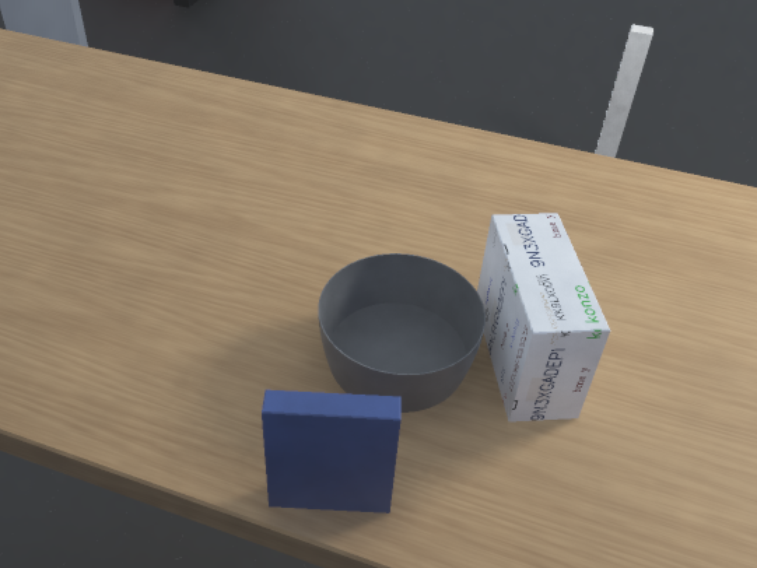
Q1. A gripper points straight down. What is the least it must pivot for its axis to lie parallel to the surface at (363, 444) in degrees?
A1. 0

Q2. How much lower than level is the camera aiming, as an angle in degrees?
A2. 44

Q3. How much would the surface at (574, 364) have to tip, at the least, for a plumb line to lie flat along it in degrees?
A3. 0

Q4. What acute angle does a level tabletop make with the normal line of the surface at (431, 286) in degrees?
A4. 8

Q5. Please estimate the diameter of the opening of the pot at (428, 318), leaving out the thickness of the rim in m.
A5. 0.12

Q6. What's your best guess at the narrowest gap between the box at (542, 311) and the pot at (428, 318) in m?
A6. 0.01

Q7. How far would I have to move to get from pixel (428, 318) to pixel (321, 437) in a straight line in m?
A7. 0.21

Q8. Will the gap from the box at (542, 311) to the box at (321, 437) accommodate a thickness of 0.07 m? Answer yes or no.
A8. Yes

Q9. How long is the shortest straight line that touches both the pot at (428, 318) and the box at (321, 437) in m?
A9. 0.06

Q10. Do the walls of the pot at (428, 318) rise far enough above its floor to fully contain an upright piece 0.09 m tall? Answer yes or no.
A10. No

